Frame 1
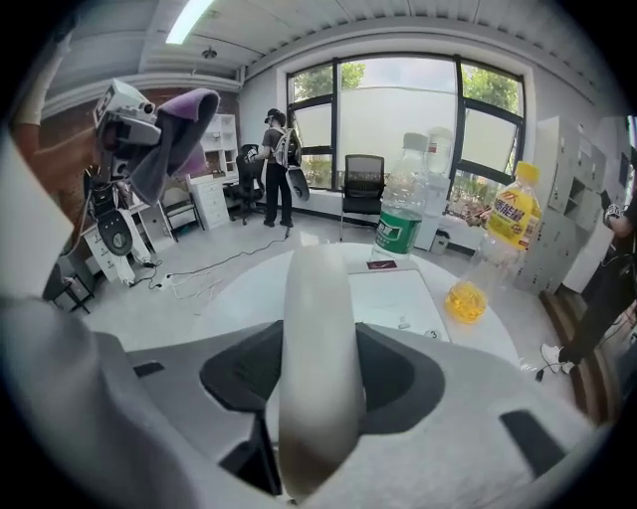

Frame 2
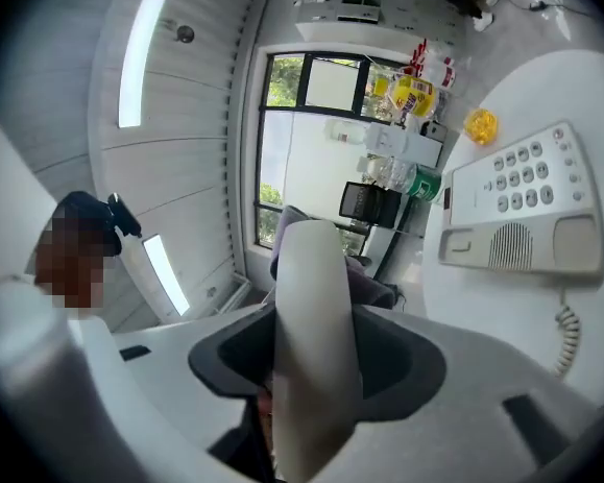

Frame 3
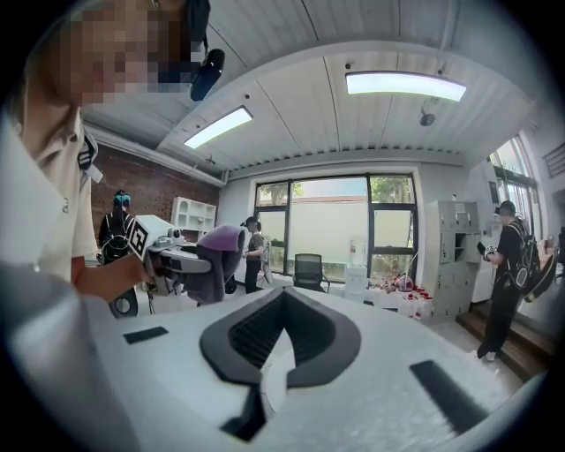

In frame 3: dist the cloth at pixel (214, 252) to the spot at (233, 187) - 3.65 meters
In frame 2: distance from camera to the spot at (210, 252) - 2.67 meters
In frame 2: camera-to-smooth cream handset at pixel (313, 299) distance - 0.09 meters
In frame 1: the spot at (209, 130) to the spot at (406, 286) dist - 3.37 meters
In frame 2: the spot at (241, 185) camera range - 2.58 meters
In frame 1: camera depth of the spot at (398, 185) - 0.18 meters
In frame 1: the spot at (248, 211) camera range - 2.51 meters
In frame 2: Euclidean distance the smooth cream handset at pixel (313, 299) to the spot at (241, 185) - 2.90 meters
